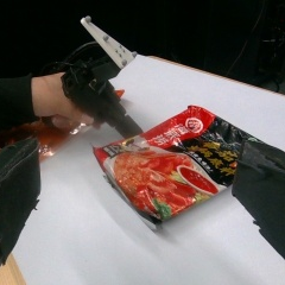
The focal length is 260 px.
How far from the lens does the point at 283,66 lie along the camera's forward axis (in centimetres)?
163.0

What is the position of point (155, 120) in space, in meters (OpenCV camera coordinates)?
(0.020, -0.038, 0.457)

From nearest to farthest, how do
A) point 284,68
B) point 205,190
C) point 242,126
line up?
point 205,190 < point 242,126 < point 284,68

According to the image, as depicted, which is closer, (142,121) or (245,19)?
(142,121)

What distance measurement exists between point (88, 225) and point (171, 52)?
1.53 m

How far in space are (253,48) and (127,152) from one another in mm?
1479

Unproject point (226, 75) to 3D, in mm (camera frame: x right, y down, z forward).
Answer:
(499, -406, 1631)

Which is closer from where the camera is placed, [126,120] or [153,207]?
[153,207]

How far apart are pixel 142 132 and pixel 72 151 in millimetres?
117

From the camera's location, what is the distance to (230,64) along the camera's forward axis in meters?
1.59

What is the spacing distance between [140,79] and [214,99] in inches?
7.04

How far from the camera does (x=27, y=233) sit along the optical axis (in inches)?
11.29

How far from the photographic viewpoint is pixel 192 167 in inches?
12.62

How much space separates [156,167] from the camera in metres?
0.32

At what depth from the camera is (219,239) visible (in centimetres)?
27.6

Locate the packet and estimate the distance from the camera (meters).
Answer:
(169,172), 0.314 meters

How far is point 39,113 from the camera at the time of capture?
380 millimetres

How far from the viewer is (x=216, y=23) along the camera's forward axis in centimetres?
142.4
